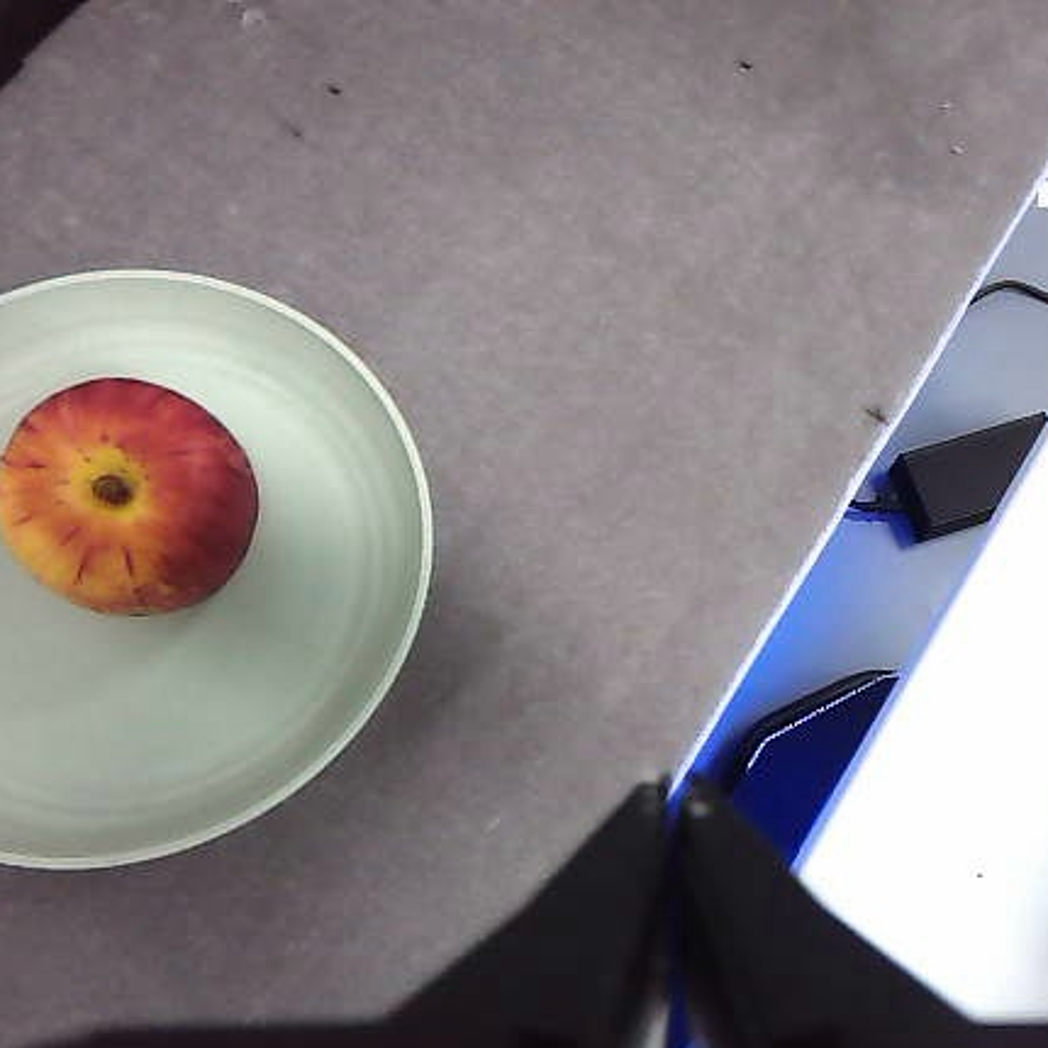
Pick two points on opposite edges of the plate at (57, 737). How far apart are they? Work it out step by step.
Real span: about 19.8 cm
Edges: (154, 271), (154, 856)
Span in pixels = 856 - 271 = 585 px
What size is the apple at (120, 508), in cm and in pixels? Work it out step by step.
Real span: about 7.0 cm
Edges: (75, 600), (178, 395)
Span in pixels = sqrt((178 - 75)^2 + (600 - 395)^2) = 229 px
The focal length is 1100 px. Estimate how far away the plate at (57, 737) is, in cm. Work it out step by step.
Distance = focal length * real span / span in pixels = 1100 * 19.8 / 585 = 37.2 cm
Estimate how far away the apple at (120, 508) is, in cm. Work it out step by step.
Distance = focal length * real span / span in pixels = 1100 * 7.0 / 229 = 33.6 cm
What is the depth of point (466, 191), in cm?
42.8
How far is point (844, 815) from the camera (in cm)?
37.3
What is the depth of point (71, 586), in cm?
33.8
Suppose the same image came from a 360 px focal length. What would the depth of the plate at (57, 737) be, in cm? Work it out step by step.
Distance = focal length * real span / span in pixels = 360 * 19.8 / 585 = 12.2 cm
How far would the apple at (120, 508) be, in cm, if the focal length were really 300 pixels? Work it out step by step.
Distance = focal length * real span / span in pixels = 300 * 7.0 / 229 = 9.2 cm
